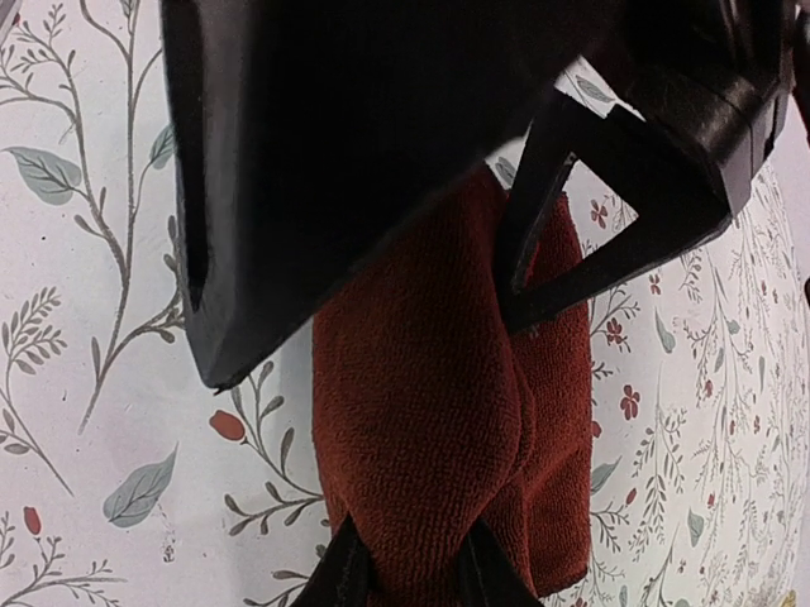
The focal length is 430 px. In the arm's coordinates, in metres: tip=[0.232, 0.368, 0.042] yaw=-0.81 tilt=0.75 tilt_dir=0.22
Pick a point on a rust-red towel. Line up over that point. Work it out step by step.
Rust-red towel: at (451, 420)
Spot straight below the gripper: (363, 488)
Error right in the image ≈ -0.001 m
Error up in the image ≈ 0.026 m
Image right, in the arm's axes = (cos(yaw), sin(yaw)) = (cos(-0.81), sin(-0.81)) = (0.689, -0.724)
Image up, in the arm's axes = (-sin(yaw), cos(yaw)) = (0.724, 0.689)
Move = error right · image right + error up · image up = -0.001 · (0.689, -0.724) + 0.026 · (0.724, 0.689) = (0.018, 0.019) m
Goal = tip + move = (0.232, 0.368) + (0.018, 0.019) = (0.250, 0.387) m
Distance to move = √(0.018² + 0.019²) = 0.026 m
Lined up before moving (within 0.02 m)? 0.026 ≥ 0.02, so no
